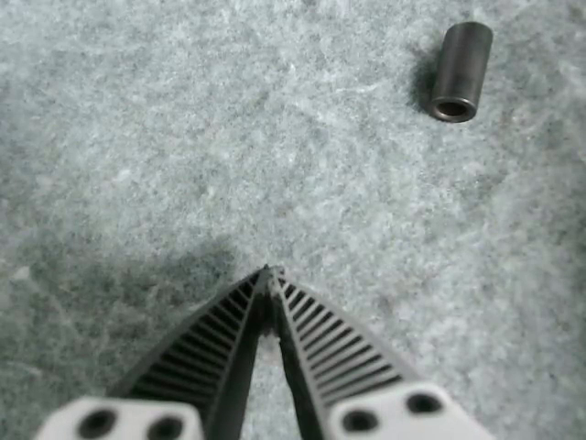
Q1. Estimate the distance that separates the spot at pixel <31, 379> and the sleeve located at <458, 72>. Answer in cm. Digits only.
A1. 18.6

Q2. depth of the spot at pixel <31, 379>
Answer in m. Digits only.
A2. 0.143

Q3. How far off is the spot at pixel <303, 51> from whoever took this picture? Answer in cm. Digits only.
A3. 16.8

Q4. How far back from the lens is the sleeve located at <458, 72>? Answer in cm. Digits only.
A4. 15.1

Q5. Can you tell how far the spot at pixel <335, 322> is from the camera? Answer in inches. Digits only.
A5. 3.8

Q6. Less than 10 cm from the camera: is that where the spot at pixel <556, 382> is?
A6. no

